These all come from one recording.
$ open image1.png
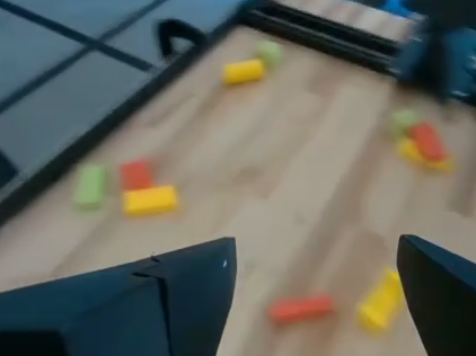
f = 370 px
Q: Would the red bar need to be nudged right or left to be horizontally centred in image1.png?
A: Left
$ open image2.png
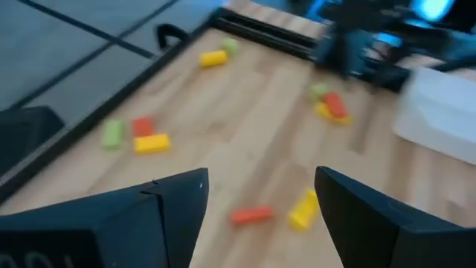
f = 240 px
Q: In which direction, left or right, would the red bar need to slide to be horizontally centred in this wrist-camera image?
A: Left
